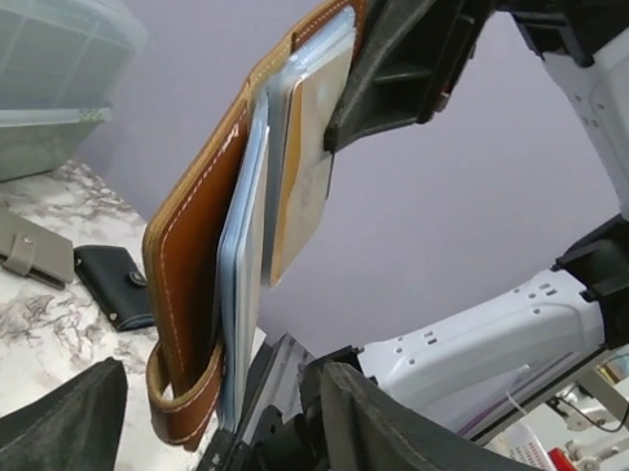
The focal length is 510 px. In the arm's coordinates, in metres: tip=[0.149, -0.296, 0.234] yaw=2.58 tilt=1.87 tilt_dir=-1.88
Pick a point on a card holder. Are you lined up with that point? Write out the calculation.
Card holder: at (196, 251)
Going straight down, the gripper lands at: (222, 374)
Gap right in the image ≈ -0.031 m
Gap up in the image ≈ -0.011 m (measured in the arm's xy plane; from this camera angle, the point appears above the landing spot)
Image right, in the arm's axes = (cos(yaw), sin(yaw)) = (cos(2.58), sin(2.58)) = (-0.846, 0.533)
Image up, in the arm's axes = (-sin(yaw), cos(yaw)) = (-0.533, -0.846)
Move = gap right × image right + gap up × image up = -0.031 × (-0.846, 0.533) + (-0.011) × (-0.533, -0.846) = (0.032, -0.007) m
Goal = tip + move = (0.149, -0.296) + (0.032, -0.007) = (0.181, -0.303) m
Length of the move = √(0.032² + (-0.007)²) = 0.033 m
Lined up (within 0.02 m)? 0.033 ≥ 0.02, so no
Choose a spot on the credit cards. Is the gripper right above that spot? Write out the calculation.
Credit cards: at (299, 149)
Going straight down, the gripper lands at: (222, 374)
Gap right in the image ≈ -0.014 m (measured in the arm's xy plane; from this camera angle, the point appears right of the landing spot)
Gap up in the image ≈ 0.060 m
Image right, in the arm's axes = (cos(yaw), sin(yaw)) = (cos(2.58), sin(2.58)) = (-0.846, 0.533)
Image up, in the arm's axes = (-sin(yaw), cos(yaw)) = (-0.533, -0.846)
Move = gap right × image right + gap up × image up = -0.014 × (-0.846, 0.533) + 0.060 × (-0.533, -0.846) = (-0.020, -0.058) m
Goal = tip + move = (0.149, -0.296) + (-0.020, -0.058) = (0.129, -0.354) m
Length of the move = √((-0.020)² + (-0.058)²) = 0.061 m
Lined up (within 0.02 m)? 0.061 ≥ 0.02, so no
